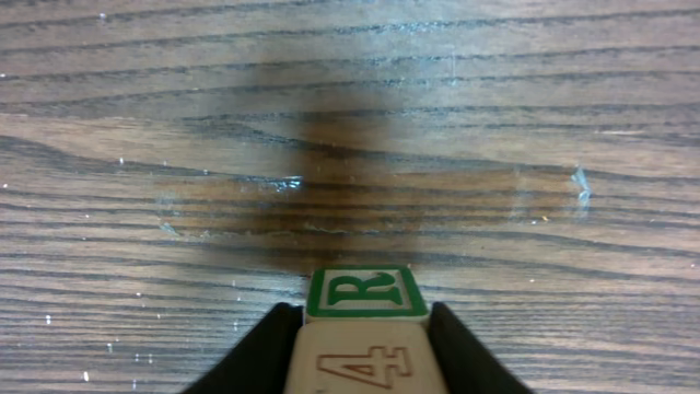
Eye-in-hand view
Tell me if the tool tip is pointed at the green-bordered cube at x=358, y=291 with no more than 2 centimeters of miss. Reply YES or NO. YES
